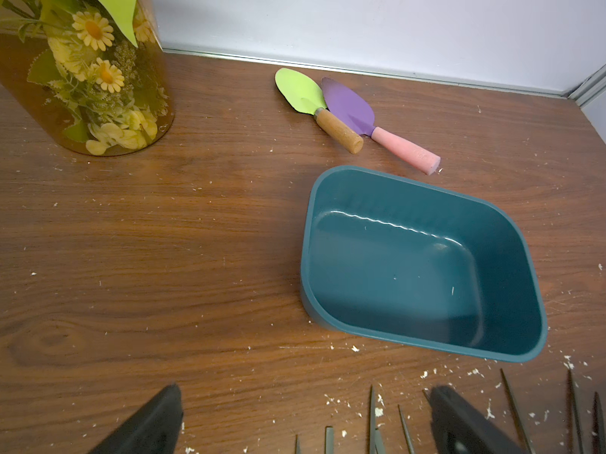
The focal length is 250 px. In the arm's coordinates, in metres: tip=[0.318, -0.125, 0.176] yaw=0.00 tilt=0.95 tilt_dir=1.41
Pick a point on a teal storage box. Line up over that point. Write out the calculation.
Teal storage box: at (417, 268)
Spot straight below the gripper: (263, 387)
Offset right in the image ≈ 0.177 m
Offset up in the image ≈ 0.119 m
Image right, in the arm's axes = (cos(yaw), sin(yaw)) = (cos(0.00), sin(0.00)) = (1.000, 0.000)
Image up, in the arm's axes = (-sin(yaw), cos(yaw)) = (0.000, 1.000)
Move = offset right * image right + offset up * image up = 0.177 * (1.000, 0.000) + 0.119 * (0.000, 1.000) = (0.177, 0.119) m
New position = tip + move = (0.318, -0.125) + (0.177, 0.119) = (0.495, -0.006) m
Distance to move = sqrt(0.177^2 + 0.119^2) = 0.213 m
Lined up before the move (within 0.02 m)? 0.213 >= 0.02, so no
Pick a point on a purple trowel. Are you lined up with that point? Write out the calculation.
Purple trowel: at (349, 106)
Spot straight below the gripper: (263, 387)
Offset right in the image ≈ 0.108 m
Offset up in the image ≈ 0.366 m
Image right, in the arm's axes = (cos(yaw), sin(yaw)) = (cos(0.00), sin(0.00)) = (1.000, 0.000)
Image up, in the arm's axes = (-sin(yaw), cos(yaw)) = (0.000, 1.000)
Move = offset right * image right + offset up * image up = 0.108 * (1.000, 0.000) + 0.366 * (0.000, 1.000) = (0.108, 0.366) m
New position = tip + move = (0.318, -0.125) + (0.108, 0.366) = (0.426, 0.241) m
Distance to move = sqrt(0.108^2 + 0.366^2) = 0.382 m
Lined up (within 0.02 m)? 0.382 >= 0.02, so no
